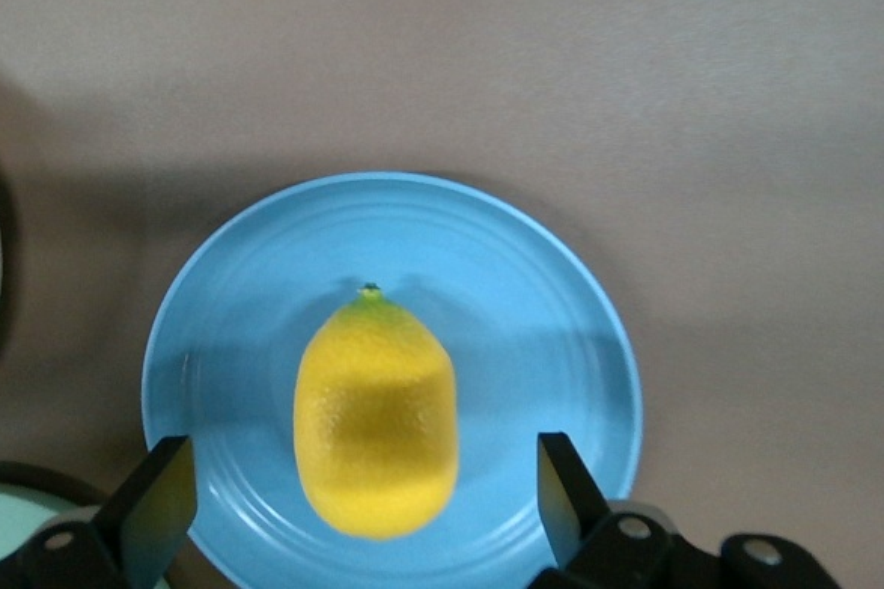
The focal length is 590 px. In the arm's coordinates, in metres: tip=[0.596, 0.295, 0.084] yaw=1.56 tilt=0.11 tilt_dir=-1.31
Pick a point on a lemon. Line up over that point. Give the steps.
Lemon: pixel (374, 410)
Spot straight below the gripper: (377, 408)
Error right in the image ≈ -0.001 m
Error up in the image ≈ 0.000 m
Image right, in the arm's axes = (cos(yaw), sin(yaw)) = (cos(1.56), sin(1.56)) = (0.011, 1.000)
Image up, in the arm's axes = (-sin(yaw), cos(yaw)) = (-1.000, 0.011)
Move = error right × image right + error up × image up = -0.001 × (0.011, 1.000) + 0.000 × (-1.000, 0.011) = (0.000, -0.001) m
New position = tip + move = (0.596, 0.295) + (0.000, -0.001) = (0.596, 0.294) m
Length of the move = √(0.000² + (-0.001)²) = 0.001 m
Lined up before moving (within 0.02 m)? 0.001 < 0.02, so yes
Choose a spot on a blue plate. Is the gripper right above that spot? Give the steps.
Blue plate: pixel (553, 318)
Spot straight below the gripper: (377, 408)
Error right in the image ≈ 0.062 m
Error up in the image ≈ 0.016 m
Image right, in the arm's axes = (cos(yaw), sin(yaw)) = (cos(1.56), sin(1.56)) = (0.011, 1.000)
Image up, in the arm's axes = (-sin(yaw), cos(yaw)) = (-1.000, 0.011)
Move = error right × image right + error up × image up = 0.062 × (0.011, 1.000) + 0.016 × (-1.000, 0.011) = (-0.015, 0.062) m
New position = tip + move = (0.596, 0.295) + (-0.015, 0.062) = (0.581, 0.357) m
Length of the move = √((-0.015)² + 0.062²) = 0.064 m
Lined up (within 0.02 m)? 0.064 ≥ 0.02, so no
